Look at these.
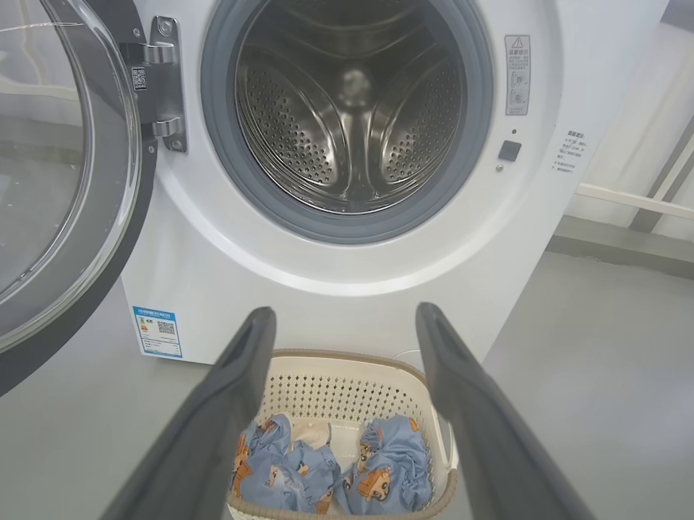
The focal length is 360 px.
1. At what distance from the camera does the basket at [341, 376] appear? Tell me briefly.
Depth: 55.1 cm.
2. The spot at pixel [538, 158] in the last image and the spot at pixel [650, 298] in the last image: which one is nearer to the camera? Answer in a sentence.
The spot at pixel [538, 158] in the last image is closer to the camera.
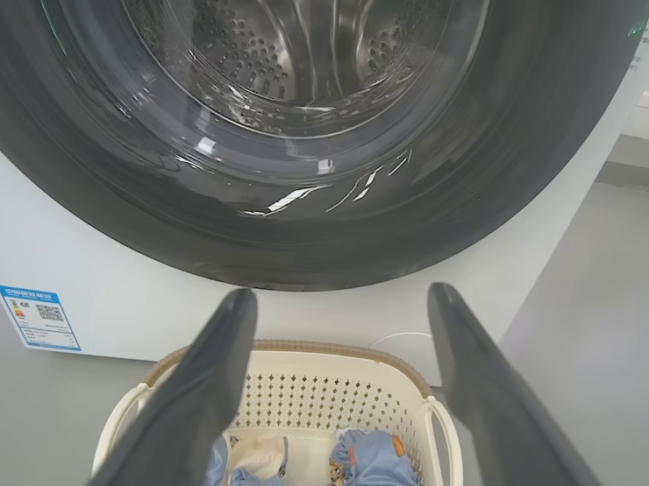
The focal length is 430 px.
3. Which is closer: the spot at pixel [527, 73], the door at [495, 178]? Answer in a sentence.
The spot at pixel [527, 73] is closest.
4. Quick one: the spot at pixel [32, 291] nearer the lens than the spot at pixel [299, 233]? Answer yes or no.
No.
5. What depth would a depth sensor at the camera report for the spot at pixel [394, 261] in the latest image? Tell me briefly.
About 36.3 cm.
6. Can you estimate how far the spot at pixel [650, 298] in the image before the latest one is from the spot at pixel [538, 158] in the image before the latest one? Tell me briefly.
Approximately 99.4 cm.
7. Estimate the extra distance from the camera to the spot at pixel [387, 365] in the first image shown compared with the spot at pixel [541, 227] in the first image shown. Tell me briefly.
9.8 cm behind.
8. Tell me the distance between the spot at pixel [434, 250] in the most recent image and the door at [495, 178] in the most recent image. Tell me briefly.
~7.8 cm
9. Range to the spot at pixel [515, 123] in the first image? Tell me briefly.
Depth: 39.0 cm.
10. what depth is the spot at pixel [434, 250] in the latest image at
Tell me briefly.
About 35.3 cm.
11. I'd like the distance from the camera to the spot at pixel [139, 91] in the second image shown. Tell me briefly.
Around 33.6 cm.
